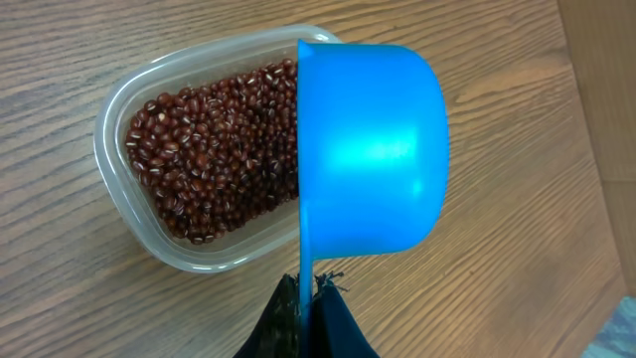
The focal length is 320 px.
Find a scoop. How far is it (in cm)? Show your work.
Location: (372, 109)
Edge pixels: (299, 174), (447, 174)
Size in pixels = 447 - 299 = 148 px
Real size ~ 4.3 cm
Distance = focal length * real size / size in pixels = 320 * 4.3 / 148 = 9.3 cm
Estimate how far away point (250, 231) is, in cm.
19.5
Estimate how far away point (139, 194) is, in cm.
15.6
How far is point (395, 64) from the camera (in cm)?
9.6
